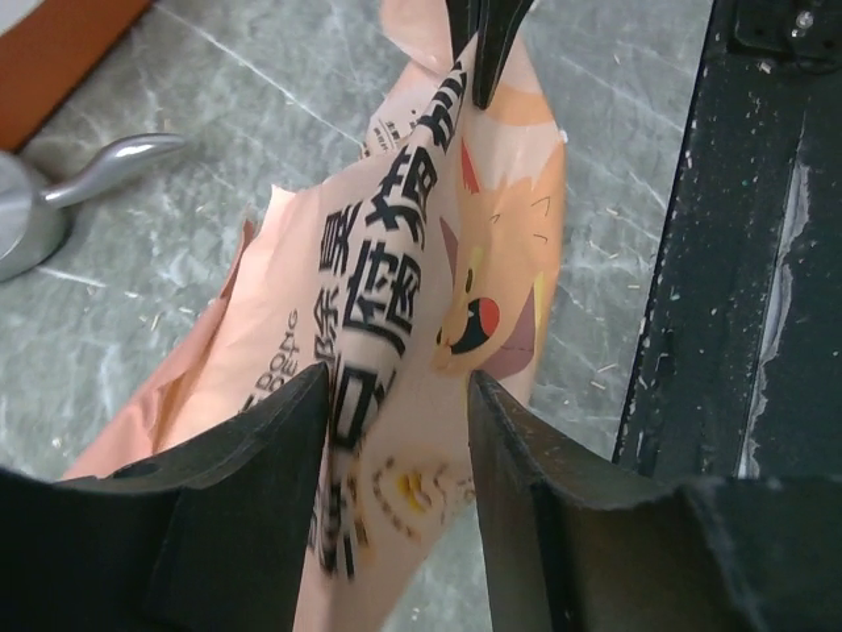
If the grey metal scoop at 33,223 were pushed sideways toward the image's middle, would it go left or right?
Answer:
right
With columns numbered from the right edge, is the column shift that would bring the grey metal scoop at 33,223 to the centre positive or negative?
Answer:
negative
